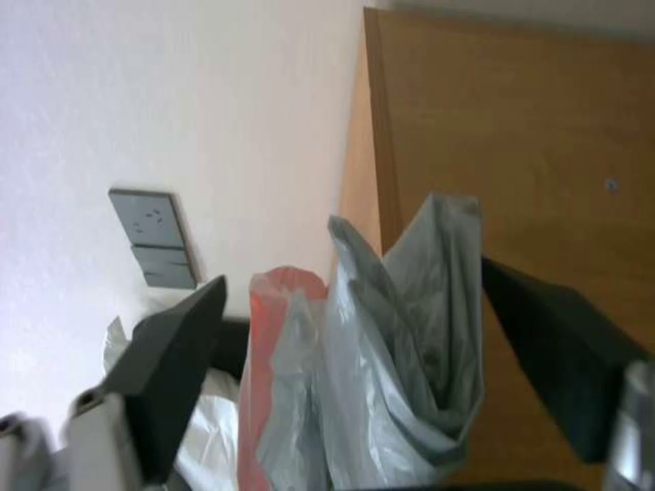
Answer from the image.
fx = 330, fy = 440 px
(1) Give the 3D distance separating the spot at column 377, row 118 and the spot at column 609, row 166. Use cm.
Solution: Around 15.8 cm, point to point.
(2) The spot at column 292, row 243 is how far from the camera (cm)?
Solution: Its depth is about 50.3 cm.
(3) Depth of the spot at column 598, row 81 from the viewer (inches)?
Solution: 10.8 in, roughly.
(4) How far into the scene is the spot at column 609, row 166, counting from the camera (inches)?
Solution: The camera is 8.7 in from the spot at column 609, row 166.
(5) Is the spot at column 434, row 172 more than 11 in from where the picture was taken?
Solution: Nope
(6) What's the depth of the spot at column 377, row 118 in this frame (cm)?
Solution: That's 22.2 cm.
